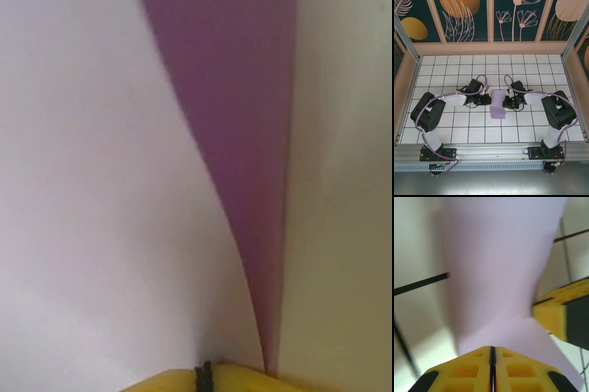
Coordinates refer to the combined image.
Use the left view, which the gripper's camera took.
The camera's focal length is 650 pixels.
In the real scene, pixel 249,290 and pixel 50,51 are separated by 4.3cm, point to point.
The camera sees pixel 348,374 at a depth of 8.2cm.
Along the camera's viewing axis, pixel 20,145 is 10.0cm out.
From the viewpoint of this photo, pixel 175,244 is 8.9cm away.
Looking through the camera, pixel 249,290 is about 8.5cm away.
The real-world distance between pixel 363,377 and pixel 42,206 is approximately 5.4cm.
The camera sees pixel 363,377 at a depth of 8.0cm.
